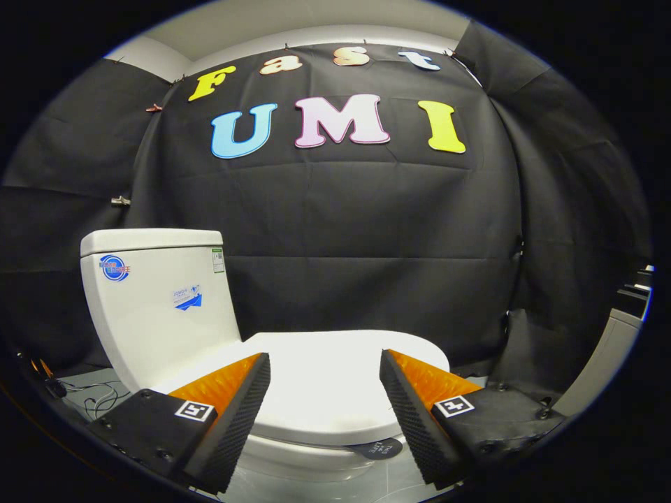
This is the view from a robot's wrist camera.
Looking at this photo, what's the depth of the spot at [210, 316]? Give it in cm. 42.6 cm
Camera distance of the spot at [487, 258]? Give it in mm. 730 mm
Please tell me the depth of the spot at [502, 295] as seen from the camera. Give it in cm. 72.9 cm
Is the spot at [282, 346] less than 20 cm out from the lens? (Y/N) N
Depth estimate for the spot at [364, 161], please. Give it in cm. 75.3 cm
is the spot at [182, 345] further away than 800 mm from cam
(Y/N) N
